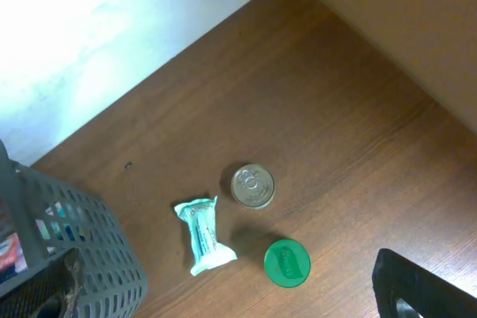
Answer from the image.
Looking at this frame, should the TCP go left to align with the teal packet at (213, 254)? Yes
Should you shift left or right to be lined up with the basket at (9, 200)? Left
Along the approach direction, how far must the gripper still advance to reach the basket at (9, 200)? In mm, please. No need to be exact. 167 mm
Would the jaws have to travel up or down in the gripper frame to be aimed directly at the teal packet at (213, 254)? Down
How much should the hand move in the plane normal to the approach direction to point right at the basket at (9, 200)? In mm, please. Left 221 mm, down 84 mm
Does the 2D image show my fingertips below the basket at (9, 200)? Yes
